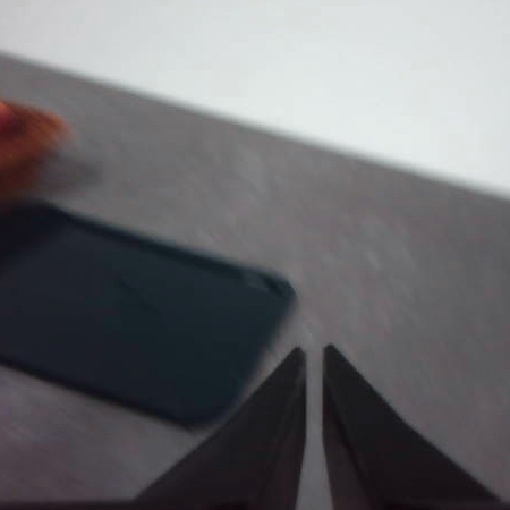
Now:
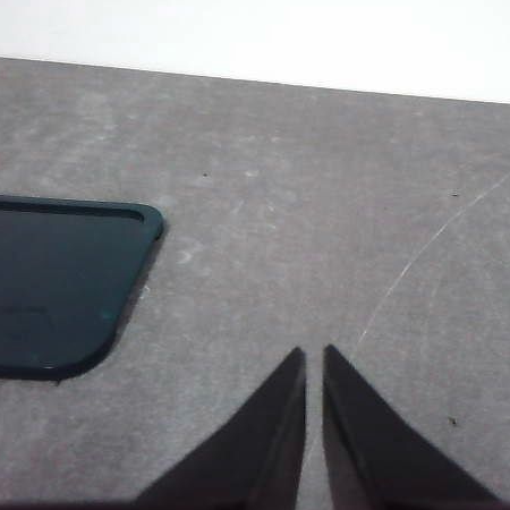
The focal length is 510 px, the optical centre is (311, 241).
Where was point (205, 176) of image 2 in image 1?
[333, 254]
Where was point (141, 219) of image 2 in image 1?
[274, 290]
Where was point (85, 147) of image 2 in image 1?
[240, 209]
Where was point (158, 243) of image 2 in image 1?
[285, 316]
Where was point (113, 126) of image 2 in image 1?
[265, 190]
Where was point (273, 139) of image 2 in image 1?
[397, 226]
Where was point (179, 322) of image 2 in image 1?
hidden
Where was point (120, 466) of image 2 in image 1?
out of view
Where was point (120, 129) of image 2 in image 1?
[270, 195]
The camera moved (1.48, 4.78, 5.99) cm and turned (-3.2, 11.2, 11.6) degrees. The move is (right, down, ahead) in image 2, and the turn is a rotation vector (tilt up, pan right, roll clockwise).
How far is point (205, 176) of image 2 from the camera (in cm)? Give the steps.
Match in image 1: (333, 254)
Lens distortion: small
With the camera's turn undone = (333, 254) rotated by (3.2, -11.2, -11.6) degrees = (233, 231)
Shift in y = 231 - 176 = 55 px
Pixels from centre = 231 - 241 = -10 px
Depth = (focal length × move down - pixels from centre × move ahead) / shift = (510 × 4.78 - (-10) × 5.99) / 55 = (2437.8 - (-59.9)) / 55 = 2497.7 / 55 = 45.4 cm
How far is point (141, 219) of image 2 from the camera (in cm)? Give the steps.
Match in image 1: (274, 290)
Lens distortion: small
With the camera's turn undone = (274, 290) rotated by (3.2, -11.2, -11.6) degrees = (180, 279)
Shift in y = 279 - 219 = 60 px
Pixels from centre = 279 - 241 = 38 px
Depth = (focal length × move down - pixels from centre × move ahead) / shift = (510 × 4.78 - 38 × 5.99) / 60 = (2437.8 - 227.62) / 60 = 2210.18 / 60 = 36.8 cm
